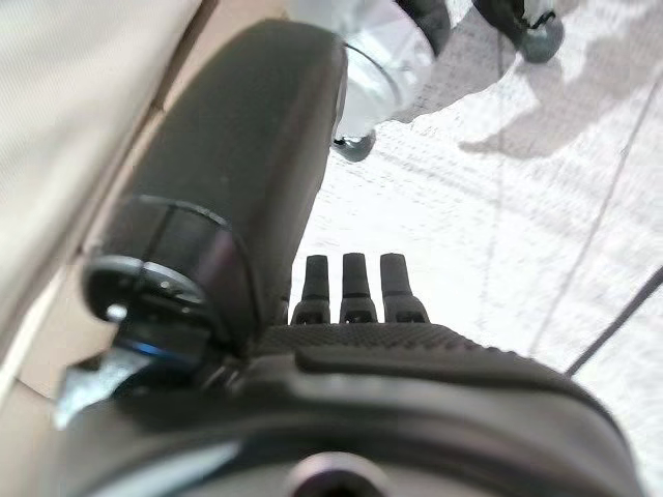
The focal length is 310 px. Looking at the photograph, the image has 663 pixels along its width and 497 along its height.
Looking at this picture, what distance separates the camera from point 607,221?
0.474 meters

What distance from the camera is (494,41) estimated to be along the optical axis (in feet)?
1.702

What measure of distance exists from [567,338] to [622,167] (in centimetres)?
27.4

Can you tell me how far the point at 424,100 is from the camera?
54.4 centimetres

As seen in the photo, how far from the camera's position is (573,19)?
48.7cm

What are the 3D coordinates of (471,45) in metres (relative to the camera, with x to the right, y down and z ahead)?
(0.278, -0.339, 0.528)

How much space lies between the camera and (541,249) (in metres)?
0.499

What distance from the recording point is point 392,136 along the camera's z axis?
55.5 centimetres

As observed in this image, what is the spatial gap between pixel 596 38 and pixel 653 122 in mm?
156

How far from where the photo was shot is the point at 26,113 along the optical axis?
320 millimetres

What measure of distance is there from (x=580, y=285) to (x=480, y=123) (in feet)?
0.982

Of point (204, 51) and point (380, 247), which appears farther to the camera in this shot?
point (380, 247)

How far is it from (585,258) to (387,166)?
0.336 meters

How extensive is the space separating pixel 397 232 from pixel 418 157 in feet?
0.437

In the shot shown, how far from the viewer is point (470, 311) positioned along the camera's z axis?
53.7 centimetres

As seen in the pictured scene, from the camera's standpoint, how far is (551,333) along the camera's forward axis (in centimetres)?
49.9

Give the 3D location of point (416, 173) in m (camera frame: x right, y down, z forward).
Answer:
(0.192, -0.127, 0.546)

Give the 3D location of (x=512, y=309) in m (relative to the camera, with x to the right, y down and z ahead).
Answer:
(0.337, 0.103, 0.516)

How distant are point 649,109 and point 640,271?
0.246 m
